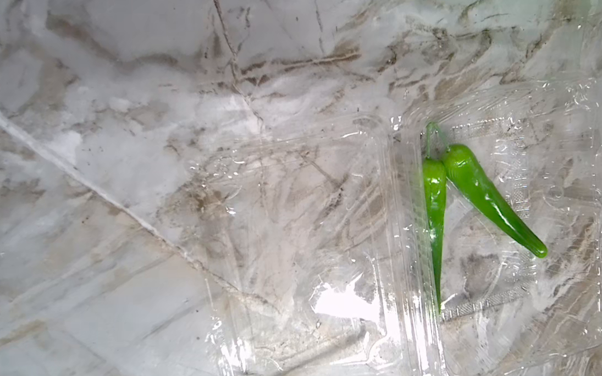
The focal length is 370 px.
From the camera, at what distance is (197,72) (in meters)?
0.240

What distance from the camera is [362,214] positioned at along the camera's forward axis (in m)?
0.257

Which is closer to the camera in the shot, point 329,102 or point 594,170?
point 329,102

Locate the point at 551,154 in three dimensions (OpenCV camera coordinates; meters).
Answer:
(0.196, -0.024, 0.271)

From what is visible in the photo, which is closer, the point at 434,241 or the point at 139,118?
the point at 139,118

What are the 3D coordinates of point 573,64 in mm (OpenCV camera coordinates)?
(208, -88, 268)

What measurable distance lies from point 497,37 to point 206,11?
0.651 ft

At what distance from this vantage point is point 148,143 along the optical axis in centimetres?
23.9

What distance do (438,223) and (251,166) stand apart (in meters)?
0.140

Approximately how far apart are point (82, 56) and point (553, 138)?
0.324m

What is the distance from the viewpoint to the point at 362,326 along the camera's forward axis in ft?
0.859

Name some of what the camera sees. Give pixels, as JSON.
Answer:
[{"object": "opened clear plastic clamshell container", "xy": [312, 245]}]

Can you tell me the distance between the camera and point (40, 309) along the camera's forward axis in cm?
23.9

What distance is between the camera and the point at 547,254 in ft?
0.903

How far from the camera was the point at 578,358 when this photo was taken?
0.287m

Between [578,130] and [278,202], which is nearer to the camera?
[278,202]

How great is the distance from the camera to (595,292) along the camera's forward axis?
11.19 inches

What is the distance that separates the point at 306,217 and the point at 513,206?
0.529 ft
